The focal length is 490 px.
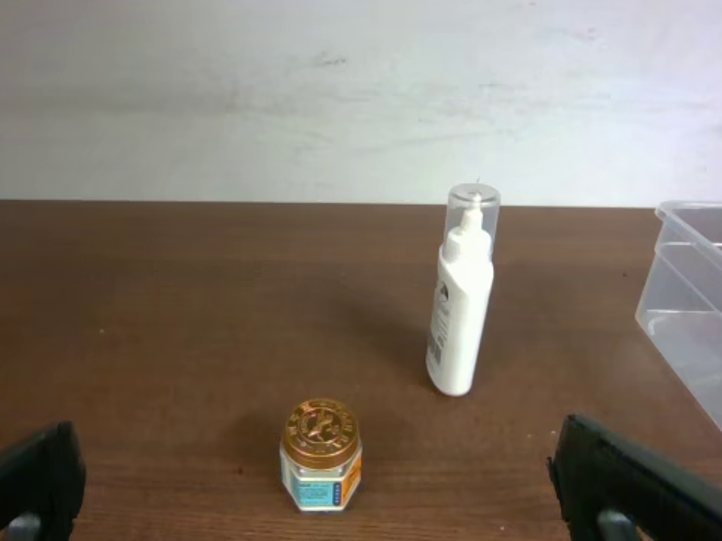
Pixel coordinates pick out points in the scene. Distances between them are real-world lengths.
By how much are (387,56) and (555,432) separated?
16.66 inches

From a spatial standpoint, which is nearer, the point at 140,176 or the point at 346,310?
the point at 346,310

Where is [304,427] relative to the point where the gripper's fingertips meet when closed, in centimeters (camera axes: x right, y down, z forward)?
(-2.2, 4.9, 16.3)

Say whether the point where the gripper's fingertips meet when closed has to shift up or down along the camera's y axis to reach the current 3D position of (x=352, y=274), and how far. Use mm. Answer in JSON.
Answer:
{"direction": "up", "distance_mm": 30}

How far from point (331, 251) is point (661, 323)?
0.30 m

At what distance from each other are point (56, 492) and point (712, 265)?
38.0 centimetres

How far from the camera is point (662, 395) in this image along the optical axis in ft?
1.18

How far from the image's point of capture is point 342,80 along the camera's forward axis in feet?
1.84

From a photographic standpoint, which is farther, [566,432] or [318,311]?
[318,311]

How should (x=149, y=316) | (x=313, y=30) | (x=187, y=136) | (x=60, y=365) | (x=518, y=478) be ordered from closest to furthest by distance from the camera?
(x=518, y=478) < (x=60, y=365) < (x=149, y=316) < (x=313, y=30) < (x=187, y=136)

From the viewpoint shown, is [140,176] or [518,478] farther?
[140,176]

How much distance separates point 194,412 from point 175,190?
389 millimetres

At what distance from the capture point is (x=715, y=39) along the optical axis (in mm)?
544

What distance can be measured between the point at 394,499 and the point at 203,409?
0.461ft

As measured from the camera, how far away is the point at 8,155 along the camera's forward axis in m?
0.61

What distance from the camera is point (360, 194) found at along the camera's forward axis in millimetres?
635

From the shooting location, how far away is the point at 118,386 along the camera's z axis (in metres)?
0.34

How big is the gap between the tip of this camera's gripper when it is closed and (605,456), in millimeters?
49

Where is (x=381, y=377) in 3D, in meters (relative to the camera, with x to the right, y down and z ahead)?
(0.014, 0.079, 0.362)

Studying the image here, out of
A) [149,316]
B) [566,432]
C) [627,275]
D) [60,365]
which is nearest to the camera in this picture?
[566,432]

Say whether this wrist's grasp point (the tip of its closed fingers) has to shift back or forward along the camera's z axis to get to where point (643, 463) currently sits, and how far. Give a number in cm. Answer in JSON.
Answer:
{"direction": "back", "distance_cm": 1.9}

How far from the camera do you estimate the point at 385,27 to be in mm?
535

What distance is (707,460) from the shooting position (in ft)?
1.02

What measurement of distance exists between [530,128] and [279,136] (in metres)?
0.30

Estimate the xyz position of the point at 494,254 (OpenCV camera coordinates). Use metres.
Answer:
(0.140, -0.017, 0.529)

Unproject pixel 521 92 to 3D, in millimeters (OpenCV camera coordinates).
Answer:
(182, -204, 571)

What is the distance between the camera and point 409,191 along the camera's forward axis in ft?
2.08
